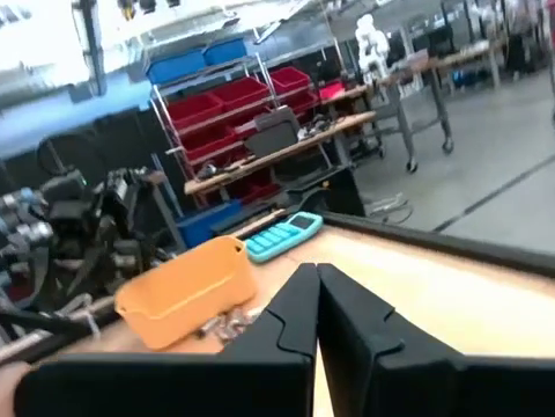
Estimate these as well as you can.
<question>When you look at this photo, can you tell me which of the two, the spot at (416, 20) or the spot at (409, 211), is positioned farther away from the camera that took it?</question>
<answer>The spot at (416, 20).</answer>
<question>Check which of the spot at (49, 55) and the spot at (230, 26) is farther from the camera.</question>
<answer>The spot at (230, 26).</answer>
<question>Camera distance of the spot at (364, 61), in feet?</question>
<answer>11.2 feet.</answer>
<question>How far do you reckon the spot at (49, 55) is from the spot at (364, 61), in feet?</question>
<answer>9.6 feet.</answer>
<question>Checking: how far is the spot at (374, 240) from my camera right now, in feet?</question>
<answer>1.9 feet.</answer>
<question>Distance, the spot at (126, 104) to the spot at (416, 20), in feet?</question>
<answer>11.8 feet.</answer>
